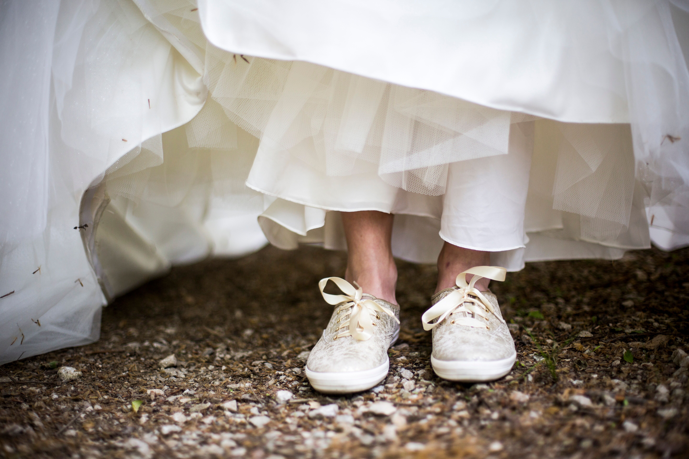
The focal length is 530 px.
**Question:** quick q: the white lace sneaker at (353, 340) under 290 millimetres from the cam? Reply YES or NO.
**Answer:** NO

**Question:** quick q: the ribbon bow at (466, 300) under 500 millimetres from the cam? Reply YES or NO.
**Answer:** NO

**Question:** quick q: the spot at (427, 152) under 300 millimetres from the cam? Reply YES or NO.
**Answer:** NO

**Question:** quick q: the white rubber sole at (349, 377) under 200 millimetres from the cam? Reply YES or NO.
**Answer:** NO

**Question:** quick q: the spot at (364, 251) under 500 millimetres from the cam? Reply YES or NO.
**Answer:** NO

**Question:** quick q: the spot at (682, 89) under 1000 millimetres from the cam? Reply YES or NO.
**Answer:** YES

